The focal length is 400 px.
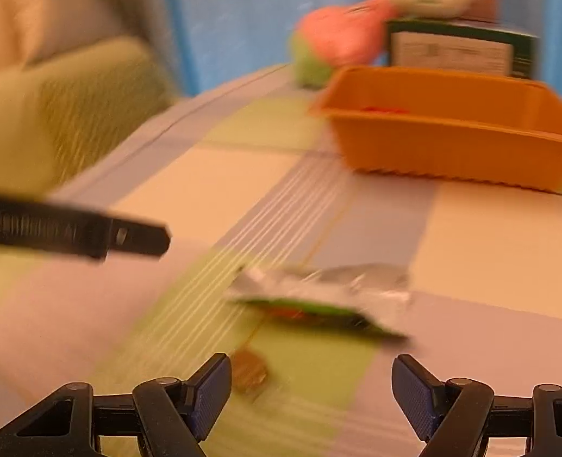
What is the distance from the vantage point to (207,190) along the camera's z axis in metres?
0.40

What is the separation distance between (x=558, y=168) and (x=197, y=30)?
133.8 cm

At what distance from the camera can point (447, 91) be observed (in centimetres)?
46.6

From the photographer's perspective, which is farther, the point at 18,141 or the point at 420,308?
the point at 18,141

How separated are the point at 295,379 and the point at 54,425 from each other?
0.15m

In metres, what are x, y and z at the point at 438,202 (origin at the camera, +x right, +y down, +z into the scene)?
(0.137, -0.024, 0.336)

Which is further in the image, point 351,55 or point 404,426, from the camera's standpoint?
point 351,55

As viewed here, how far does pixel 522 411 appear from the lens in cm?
7.2

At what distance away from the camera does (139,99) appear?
1.25m

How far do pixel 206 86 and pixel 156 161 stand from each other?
3.561 feet

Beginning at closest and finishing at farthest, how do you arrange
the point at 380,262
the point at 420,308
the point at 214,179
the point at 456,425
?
the point at 456,425
the point at 420,308
the point at 380,262
the point at 214,179

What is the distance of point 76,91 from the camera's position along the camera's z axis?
3.668 ft

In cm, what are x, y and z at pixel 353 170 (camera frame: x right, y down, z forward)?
(7.1, -5.9, 39.8)

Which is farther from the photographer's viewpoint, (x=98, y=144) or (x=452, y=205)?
(x=98, y=144)

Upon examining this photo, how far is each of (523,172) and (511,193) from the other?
0.02m

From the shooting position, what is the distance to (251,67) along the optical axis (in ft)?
4.19

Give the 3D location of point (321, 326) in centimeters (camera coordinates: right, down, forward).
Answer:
(2.4, 5.8, 23.8)

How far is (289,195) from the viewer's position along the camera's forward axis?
371mm

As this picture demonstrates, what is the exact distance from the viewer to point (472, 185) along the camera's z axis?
355 millimetres

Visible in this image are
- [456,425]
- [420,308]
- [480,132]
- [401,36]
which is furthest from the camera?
[401,36]

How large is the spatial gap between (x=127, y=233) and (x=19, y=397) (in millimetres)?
147

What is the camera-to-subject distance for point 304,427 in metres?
0.18

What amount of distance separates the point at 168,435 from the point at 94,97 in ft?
4.28
